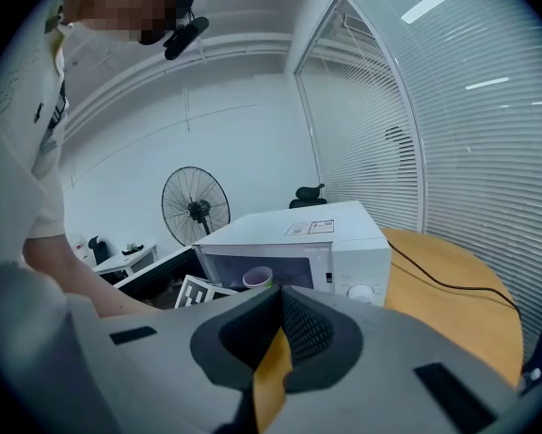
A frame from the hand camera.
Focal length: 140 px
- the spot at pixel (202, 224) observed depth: 139.3 centimeters
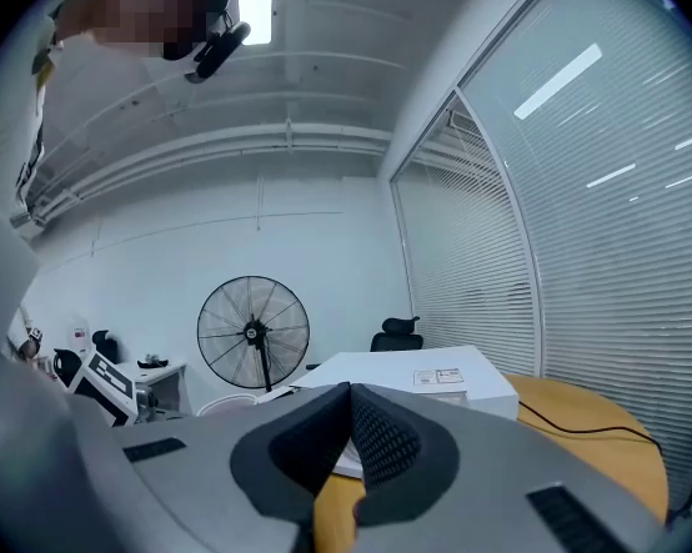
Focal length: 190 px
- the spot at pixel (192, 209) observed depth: 183.2 centimeters
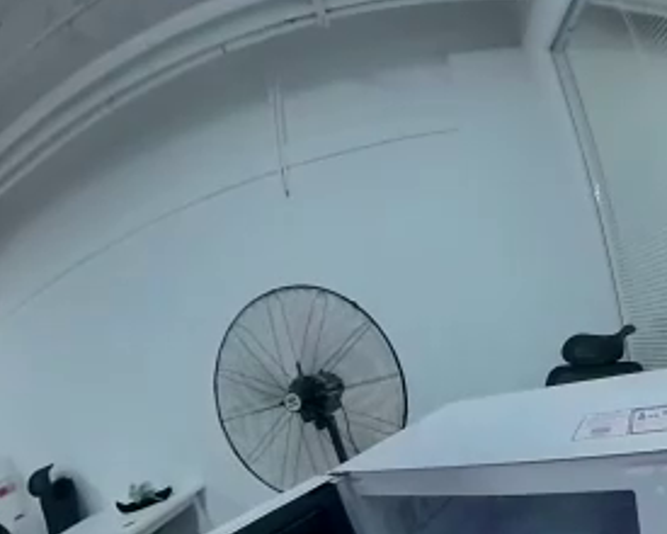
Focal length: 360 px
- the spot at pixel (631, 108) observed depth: 111.0 centimeters
